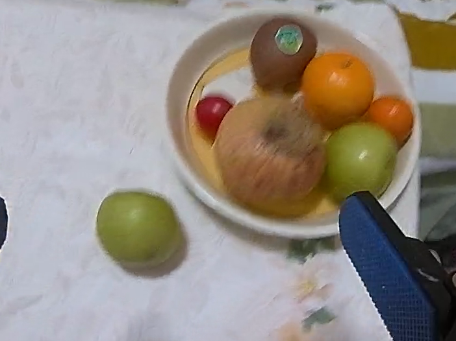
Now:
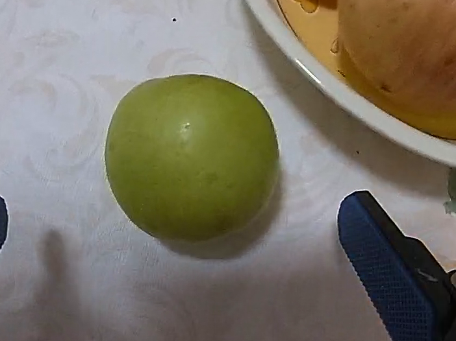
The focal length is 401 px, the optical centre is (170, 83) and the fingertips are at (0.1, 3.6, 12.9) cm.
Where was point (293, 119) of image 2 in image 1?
[194, 209]
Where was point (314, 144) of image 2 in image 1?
[206, 221]
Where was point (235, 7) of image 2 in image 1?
[165, 145]
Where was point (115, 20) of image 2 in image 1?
[97, 148]
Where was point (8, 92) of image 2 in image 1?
[34, 190]
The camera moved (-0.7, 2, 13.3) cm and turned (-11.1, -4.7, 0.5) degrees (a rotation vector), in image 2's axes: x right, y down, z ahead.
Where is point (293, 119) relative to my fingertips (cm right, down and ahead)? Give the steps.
Match in image 1: (194, 209)
Lens distortion: small
Corrected for the turn = (194, 209) rotated by (11.1, 4.7, -0.5) degrees = (226, 128)
Shift in x = 226 - 293 = -67 px
Pixels from centre = 226 - 170 = 56 px
Depth = (focal length · move right - pixels from centre · move ahead) / shift = (401 · (-0.7) - 56 · 13.3) / (-67) = (-280.7 - 744.8) / (-67) = -1025.5 / (-67) = 15.3 cm
Right of the camera ≈ 4.9 cm
Down from the camera ≈ 1.4 cm
From the fingertips = (right, down, depth) - fingertips = (4.9, 1.4, 15.3) - (0.1, 3.6, 12.9) = (4.8, -2.2, 2.4) cm
Between the fingers? no
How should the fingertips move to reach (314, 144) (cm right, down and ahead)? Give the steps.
Match in image 1: (206, 221)
Lens distortion: too large to triangulate
Estimated depth ≈ 14.0 cm
Right of the camera ≈ 5.3 cm
Down from the camera ≈ 2.3 cm
From the fingertips = (right, down, depth) - fingertips = (5.3, 2.3, 14.0) - (0.1, 3.6, 12.9) = (5.2, -1.3, 1.1) cm
Between the fingers? no
